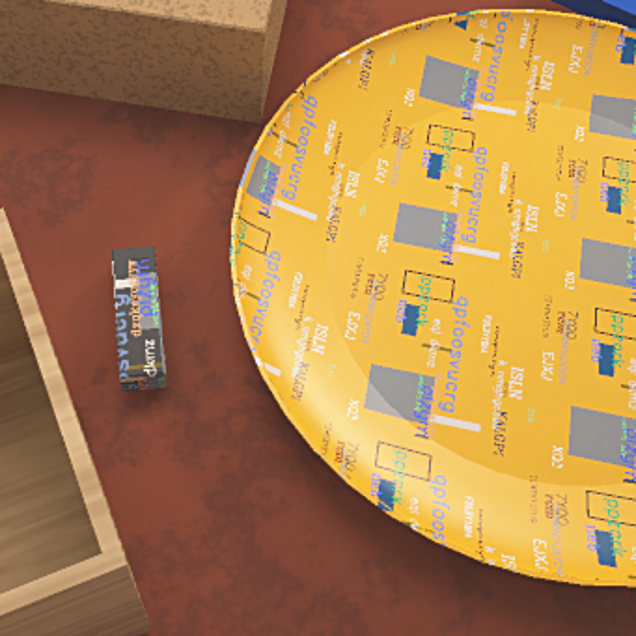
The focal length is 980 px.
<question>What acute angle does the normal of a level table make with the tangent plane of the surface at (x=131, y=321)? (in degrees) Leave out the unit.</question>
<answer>90</answer>
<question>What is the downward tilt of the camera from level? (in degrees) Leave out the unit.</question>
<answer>62</answer>
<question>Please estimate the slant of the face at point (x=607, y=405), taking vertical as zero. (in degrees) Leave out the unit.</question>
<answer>90</answer>
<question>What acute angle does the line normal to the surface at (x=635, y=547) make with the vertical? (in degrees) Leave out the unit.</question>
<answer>23</answer>
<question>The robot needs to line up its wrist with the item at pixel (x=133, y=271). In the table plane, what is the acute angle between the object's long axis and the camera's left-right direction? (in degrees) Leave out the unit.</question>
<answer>81</answer>
